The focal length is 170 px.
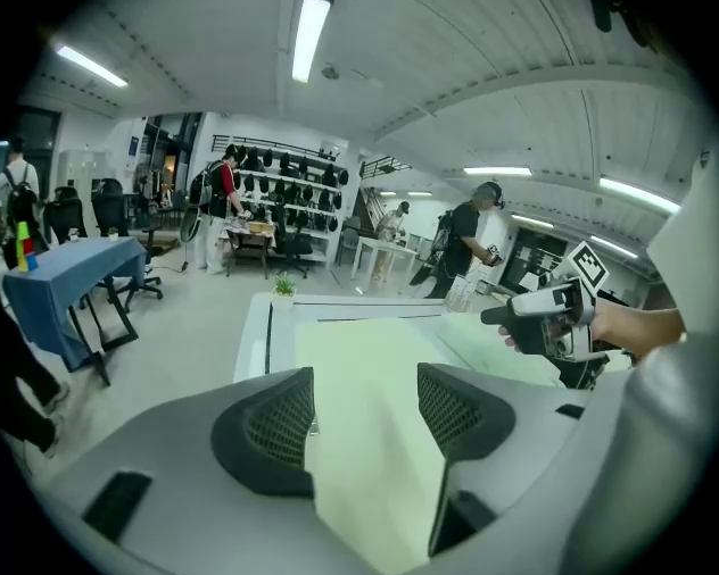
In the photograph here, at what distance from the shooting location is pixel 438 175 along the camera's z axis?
12.419 feet

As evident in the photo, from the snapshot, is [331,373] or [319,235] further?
[319,235]

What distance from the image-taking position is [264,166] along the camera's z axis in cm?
213.2

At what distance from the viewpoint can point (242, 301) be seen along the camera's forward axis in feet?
5.295

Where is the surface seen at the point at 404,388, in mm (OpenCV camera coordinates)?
(77, 175, 268)

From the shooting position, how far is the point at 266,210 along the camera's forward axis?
2.365m

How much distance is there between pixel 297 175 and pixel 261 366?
2.988 m

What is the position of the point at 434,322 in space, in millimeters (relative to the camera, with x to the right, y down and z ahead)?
(240, 113, 524)

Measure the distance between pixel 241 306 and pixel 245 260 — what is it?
1.375m

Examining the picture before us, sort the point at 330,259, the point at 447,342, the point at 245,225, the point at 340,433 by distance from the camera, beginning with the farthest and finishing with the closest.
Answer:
the point at 330,259 > the point at 245,225 > the point at 447,342 > the point at 340,433

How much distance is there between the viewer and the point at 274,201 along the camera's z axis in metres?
2.176

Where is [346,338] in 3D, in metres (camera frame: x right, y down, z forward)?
(-0.029, 0.111, 0.367)

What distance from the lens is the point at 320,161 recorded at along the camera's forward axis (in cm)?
235.4

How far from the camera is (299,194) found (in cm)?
251.3

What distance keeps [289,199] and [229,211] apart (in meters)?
0.957

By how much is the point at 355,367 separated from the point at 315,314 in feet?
0.591

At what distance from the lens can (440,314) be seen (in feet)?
1.935

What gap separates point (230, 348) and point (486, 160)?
471.8 cm

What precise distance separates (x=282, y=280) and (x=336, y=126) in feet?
12.598

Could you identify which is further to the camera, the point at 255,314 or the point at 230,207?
the point at 230,207

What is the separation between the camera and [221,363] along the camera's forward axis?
95.2cm

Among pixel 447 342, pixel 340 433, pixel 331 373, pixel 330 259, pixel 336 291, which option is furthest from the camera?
pixel 330 259
